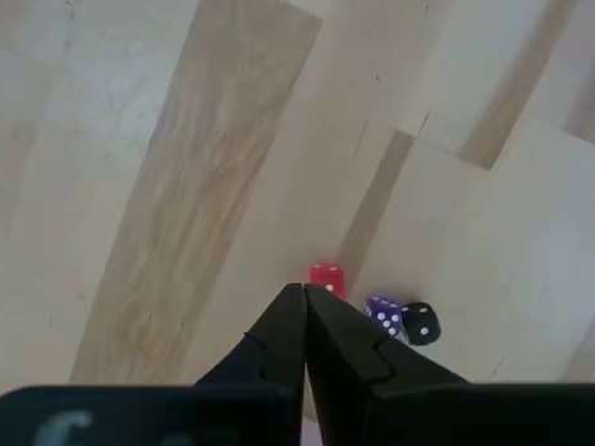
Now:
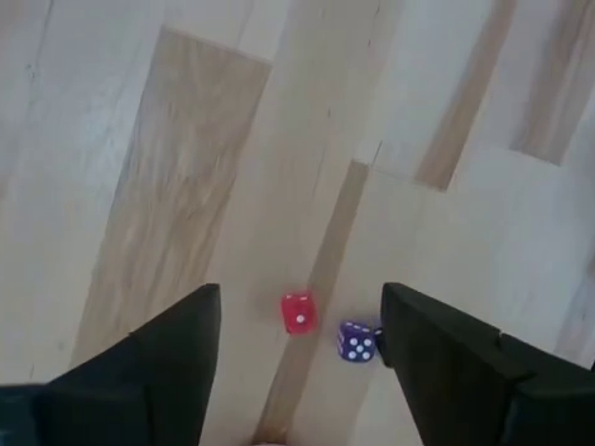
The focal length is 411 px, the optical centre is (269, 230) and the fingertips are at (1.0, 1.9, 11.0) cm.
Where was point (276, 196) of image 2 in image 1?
[314, 161]
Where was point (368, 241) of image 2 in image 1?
[404, 216]
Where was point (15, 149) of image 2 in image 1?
[47, 93]
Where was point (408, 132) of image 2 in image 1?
[458, 104]
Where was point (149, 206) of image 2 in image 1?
[182, 162]
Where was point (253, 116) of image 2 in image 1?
[297, 75]
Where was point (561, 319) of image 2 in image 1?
[592, 313]
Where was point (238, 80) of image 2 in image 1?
[285, 34]
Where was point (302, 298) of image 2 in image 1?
[332, 268]
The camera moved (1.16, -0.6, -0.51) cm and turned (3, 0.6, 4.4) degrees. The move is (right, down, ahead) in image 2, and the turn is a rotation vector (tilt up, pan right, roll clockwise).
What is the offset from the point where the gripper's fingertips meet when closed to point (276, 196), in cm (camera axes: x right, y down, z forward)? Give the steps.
In image 1: (314, 161)
Lens distortion: small
Without the rotation = (314, 161) rotated by (-3, -0.6, -4.4) degrees = (305, 180)
Shift in x = 305 - 276 = 29 px
Pixels from centre = 305 - 269 = 36 px
Depth = (focal length * move right - pixels from centre * move ahead) / shift = (411 * 1.16 - 36 * (-0.51)) / 29 = (476.76 - (-18.36)) / 29 = 495.12 / 29 = 17.1 cm
Right of the camera = (x - centre x) * depth / focal length = (276 - 269) * 17.1 / 411 = 0.3 cm
Down from the camera = (y - centre y) * depth / focal length = (196 - 230) * 17.1 / 411 = -1.4 cm
Offset = (right, down, depth) - fingertips = (0.3, -1.4, 17.1) - (1.0, 1.9, 11.0) = (-0.7, -3.3, 6.1) cm
Would closing now pinch that exact spot? no
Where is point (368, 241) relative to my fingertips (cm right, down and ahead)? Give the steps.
In image 1: (404, 216)
Lens distortion: small
Without the rotation = (404, 216) rotated by (-3, -0.6, -4.4) degrees = (398, 227)
Shift in x = 398 - 368 = 30 px
Pixels from centre = 398 - 269 = 129 px
Depth = (focal length * move right - pixels from centre * move ahead) / shift = (411 * 1.16 - 129 * (-0.51)) / 30 = (476.76 - (-65.79)) / 30 = 542.55 / 30 = 18.1 cm
Right of the camera = (x - centre x) * depth / focal length = (368 - 269) * 18.1 / 411 = 4.4 cm
Down from the camera = (y - centre y) * depth / focal length = (241 - 230) * 18.1 / 411 = 0.5 cm
Offset = (right, down, depth) - fingertips = (4.4, 0.5, 18.1) - (1.0, 1.9, 11.0) = (3.4, -1.4, 7.1) cm
Would closing now pinch that exact spot? no
